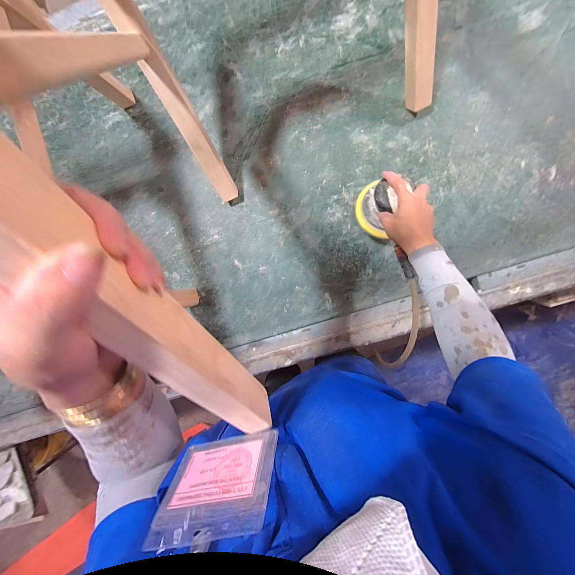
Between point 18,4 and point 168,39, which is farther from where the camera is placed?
point 168,39

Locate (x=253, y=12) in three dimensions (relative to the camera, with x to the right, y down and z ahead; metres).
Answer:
(-0.074, -0.605, 0.591)

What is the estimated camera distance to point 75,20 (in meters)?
0.64

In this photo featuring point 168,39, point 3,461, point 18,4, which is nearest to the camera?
point 18,4

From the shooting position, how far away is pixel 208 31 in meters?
0.60

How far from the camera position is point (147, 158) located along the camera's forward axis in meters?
0.64

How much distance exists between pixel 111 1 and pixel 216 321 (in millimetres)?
545

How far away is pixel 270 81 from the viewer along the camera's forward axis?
598 millimetres

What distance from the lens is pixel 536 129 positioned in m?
0.55

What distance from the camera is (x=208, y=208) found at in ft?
2.07

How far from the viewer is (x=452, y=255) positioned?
580mm

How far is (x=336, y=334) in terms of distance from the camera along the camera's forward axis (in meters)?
0.62

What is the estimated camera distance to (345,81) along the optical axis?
0.58 metres

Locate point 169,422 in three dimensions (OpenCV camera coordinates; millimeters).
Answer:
(-130, 149, 295)

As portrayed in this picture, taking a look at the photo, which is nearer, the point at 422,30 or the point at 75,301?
the point at 75,301

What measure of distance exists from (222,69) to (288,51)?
0.15 metres

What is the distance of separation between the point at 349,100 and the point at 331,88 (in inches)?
1.83

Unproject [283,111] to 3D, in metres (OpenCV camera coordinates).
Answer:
(-0.009, -0.393, 0.599)

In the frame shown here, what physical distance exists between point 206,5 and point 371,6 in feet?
1.19

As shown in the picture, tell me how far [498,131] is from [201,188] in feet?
2.13

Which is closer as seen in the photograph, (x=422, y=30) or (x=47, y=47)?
(x=47, y=47)

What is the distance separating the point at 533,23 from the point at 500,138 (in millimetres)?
229

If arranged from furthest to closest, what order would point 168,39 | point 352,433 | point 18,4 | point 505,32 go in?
point 168,39, point 505,32, point 18,4, point 352,433
